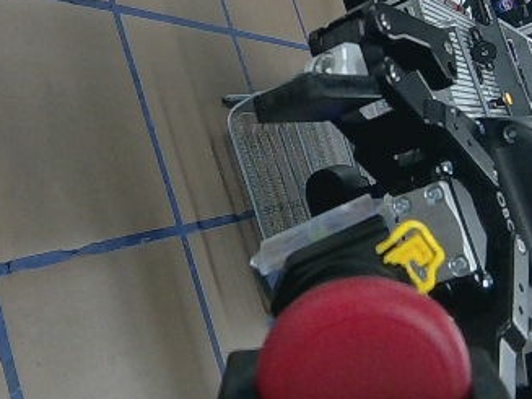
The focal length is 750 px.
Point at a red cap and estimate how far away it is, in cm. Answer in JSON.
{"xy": [365, 372], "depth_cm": 12.7}
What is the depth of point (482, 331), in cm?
23.4
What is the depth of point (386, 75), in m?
0.22
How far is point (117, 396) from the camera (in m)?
0.60
